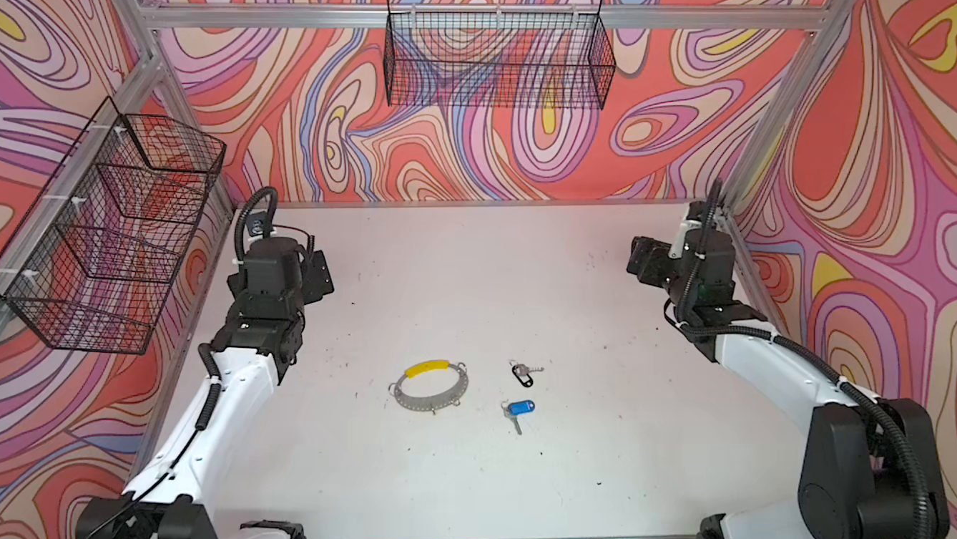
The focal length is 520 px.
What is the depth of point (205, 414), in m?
0.477
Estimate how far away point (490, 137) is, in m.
1.158
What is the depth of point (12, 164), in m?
0.667
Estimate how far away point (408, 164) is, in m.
1.207
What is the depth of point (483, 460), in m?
0.861
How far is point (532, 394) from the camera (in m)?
0.940
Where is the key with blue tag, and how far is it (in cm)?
(526, 406), 91.8 cm
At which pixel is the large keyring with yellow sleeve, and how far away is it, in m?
(433, 403), 0.917 m
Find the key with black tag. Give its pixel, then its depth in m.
(521, 370), 0.962 m
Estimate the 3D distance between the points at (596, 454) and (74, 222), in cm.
85.5
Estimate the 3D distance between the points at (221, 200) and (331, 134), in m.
0.324
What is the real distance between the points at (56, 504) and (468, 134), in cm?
94.2
